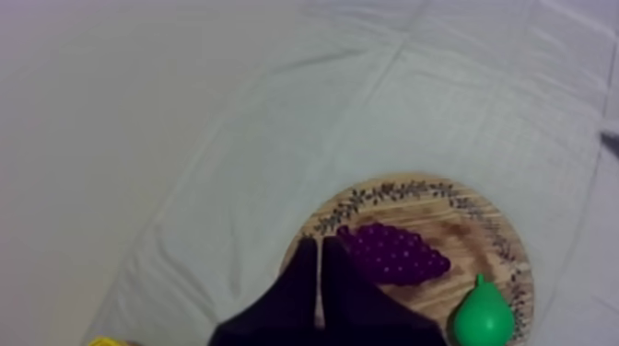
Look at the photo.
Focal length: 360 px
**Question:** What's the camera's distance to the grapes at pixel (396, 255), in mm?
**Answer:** Around 381 mm.

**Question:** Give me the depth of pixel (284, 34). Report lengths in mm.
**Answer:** About 599 mm.

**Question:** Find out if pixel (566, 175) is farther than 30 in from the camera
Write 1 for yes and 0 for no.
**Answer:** 0

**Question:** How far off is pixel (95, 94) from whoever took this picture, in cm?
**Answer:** I'd estimate 39.4 cm.

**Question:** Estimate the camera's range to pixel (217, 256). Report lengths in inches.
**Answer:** 19.4 in.

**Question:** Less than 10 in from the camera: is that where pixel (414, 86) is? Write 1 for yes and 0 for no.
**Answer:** 0

